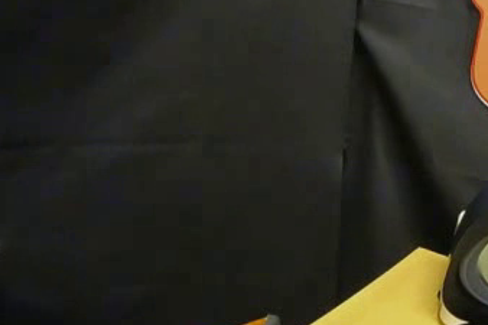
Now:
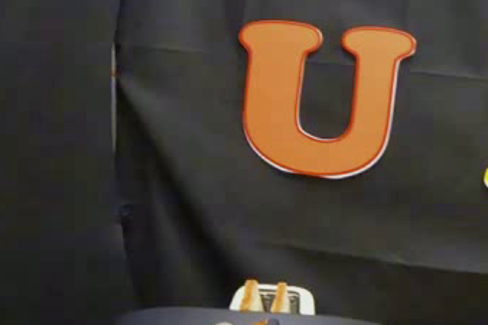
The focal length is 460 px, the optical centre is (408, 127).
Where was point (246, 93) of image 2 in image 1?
[475, 47]
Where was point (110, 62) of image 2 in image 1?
[350, 11]
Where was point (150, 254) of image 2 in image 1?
[361, 184]
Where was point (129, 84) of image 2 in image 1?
[366, 31]
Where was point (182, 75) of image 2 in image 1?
[418, 28]
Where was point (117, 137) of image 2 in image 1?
[350, 77]
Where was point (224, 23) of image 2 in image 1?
out of view
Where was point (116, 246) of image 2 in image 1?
[331, 173]
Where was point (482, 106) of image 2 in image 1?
out of view
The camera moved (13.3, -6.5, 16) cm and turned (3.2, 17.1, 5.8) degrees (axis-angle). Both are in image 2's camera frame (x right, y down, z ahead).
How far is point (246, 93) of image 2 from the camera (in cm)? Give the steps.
Same point in image 1: (475, 47)
Lens distortion: too large to triangulate
Depth by eye ≈ 79.4 cm
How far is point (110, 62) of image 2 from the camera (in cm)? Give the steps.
Same point in image 1: (350, 11)
Lens distortion: too large to triangulate
Depth by eye ≈ 72.9 cm
